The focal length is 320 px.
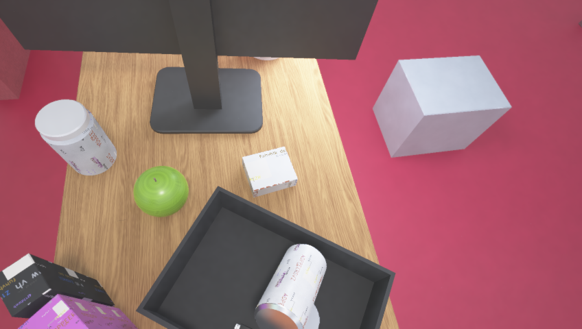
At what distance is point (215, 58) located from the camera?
1.774 ft

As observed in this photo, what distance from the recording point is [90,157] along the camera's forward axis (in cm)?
52.5

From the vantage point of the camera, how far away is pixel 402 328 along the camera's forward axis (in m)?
1.38

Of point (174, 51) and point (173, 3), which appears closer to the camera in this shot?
point (173, 3)

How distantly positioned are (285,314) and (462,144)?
5.731 ft

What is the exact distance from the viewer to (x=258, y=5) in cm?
48.9

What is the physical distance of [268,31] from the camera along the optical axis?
1.746 ft

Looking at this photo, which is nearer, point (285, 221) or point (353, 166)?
point (285, 221)

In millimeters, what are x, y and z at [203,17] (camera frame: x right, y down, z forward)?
(-127, -214, 471)

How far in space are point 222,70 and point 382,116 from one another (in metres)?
1.30

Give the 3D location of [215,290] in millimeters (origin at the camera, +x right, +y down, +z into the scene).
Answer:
(-117, 196, 504)

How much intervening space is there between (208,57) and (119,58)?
0.29 metres

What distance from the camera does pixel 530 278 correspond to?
1547mm

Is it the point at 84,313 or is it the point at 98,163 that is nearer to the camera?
the point at 84,313

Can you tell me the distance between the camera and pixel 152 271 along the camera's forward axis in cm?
50.9

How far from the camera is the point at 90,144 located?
0.51 metres

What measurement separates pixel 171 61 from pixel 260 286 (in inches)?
20.37
